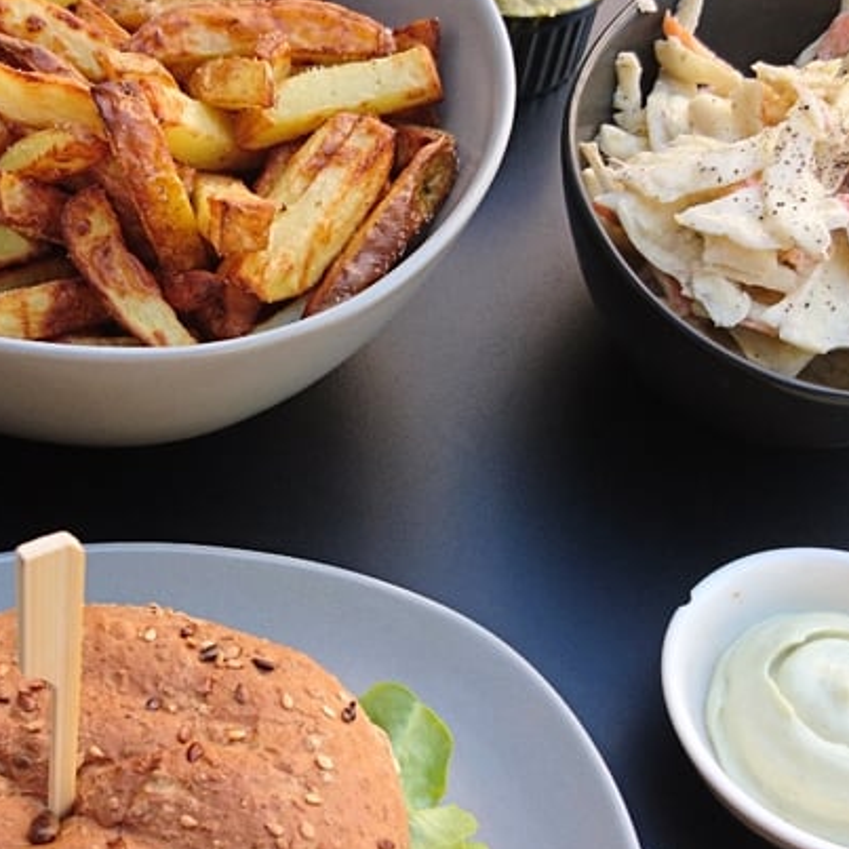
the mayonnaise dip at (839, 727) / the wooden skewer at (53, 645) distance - 7.0 inches
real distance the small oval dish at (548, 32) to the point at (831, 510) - 5.6 inches
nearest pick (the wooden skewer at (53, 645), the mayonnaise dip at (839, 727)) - The wooden skewer
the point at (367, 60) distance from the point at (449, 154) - 1.2 inches
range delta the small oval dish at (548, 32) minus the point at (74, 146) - 4.2 inches
